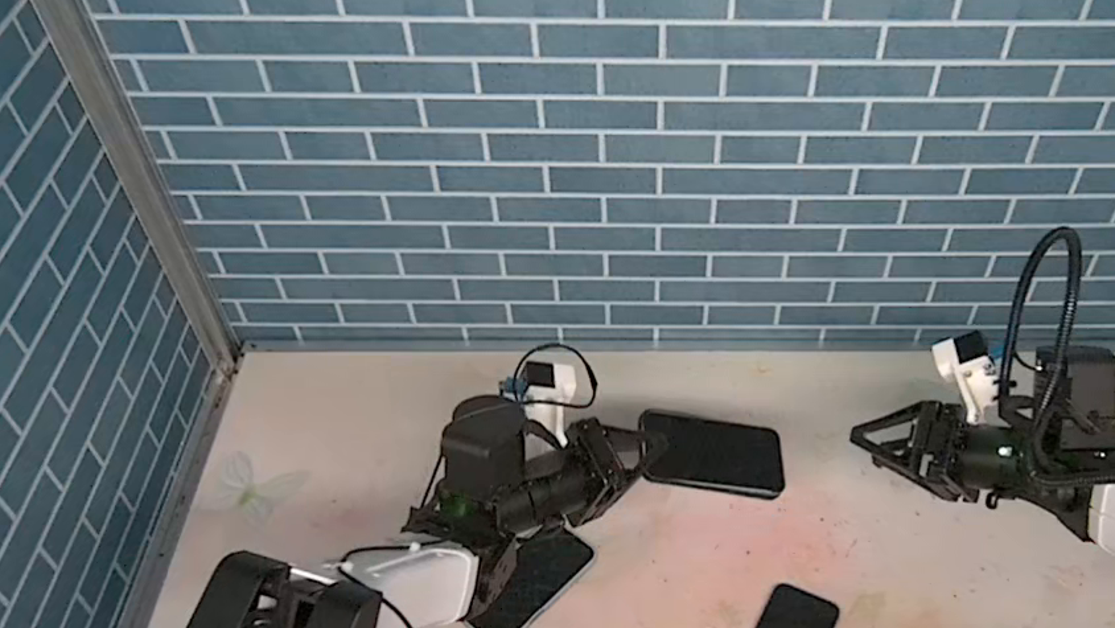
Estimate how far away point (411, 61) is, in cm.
97.3
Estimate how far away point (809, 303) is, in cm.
122.4
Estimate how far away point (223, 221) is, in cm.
112.3
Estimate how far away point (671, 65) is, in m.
0.974
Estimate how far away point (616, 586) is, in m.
1.027
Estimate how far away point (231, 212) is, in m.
1.116
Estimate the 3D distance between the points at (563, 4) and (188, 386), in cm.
66.1
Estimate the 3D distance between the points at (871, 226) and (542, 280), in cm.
39.7
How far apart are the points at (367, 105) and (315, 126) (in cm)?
6.7
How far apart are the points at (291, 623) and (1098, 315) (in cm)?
106.6
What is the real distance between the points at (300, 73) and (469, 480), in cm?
51.2
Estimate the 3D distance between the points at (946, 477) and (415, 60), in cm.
65.5
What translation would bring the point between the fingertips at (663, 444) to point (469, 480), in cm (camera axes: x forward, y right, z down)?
-15.8, -15.2, 2.6
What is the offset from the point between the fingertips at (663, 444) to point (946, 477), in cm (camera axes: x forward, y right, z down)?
-7.3, 24.3, 2.8
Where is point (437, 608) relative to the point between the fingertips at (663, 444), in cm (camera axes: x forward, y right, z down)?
-22.8, -16.1, 11.3
